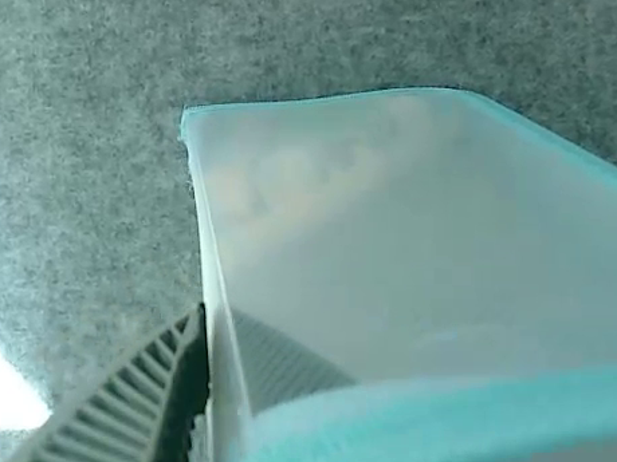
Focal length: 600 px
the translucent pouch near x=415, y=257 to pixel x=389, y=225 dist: 0.017 meters
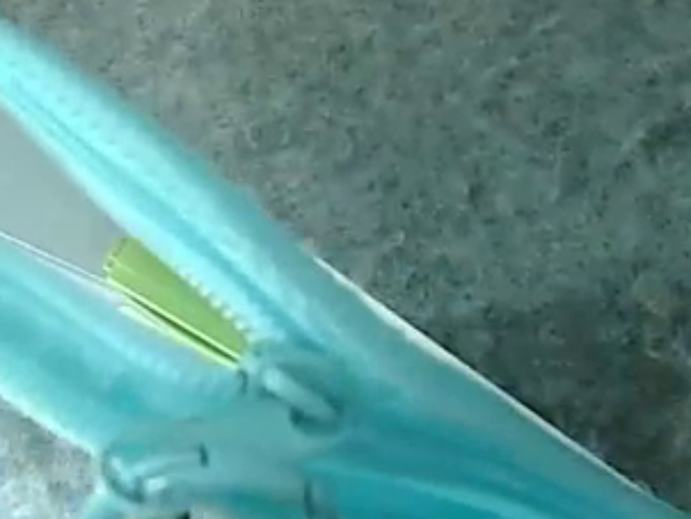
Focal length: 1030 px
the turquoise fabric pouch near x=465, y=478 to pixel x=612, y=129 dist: 0.192 meters
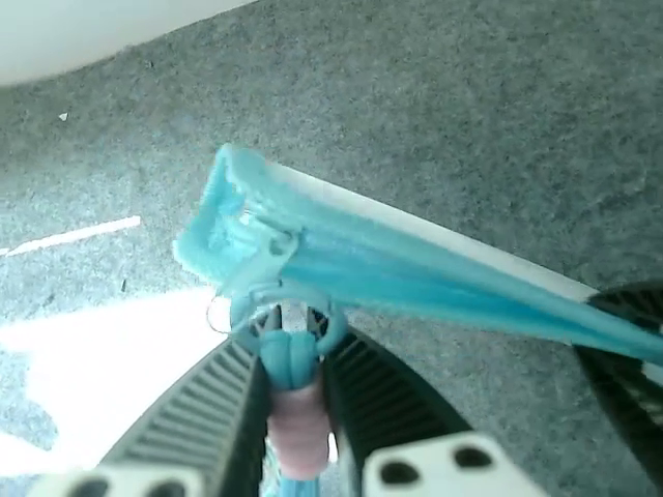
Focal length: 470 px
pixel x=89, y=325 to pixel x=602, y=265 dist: 0.369 meters
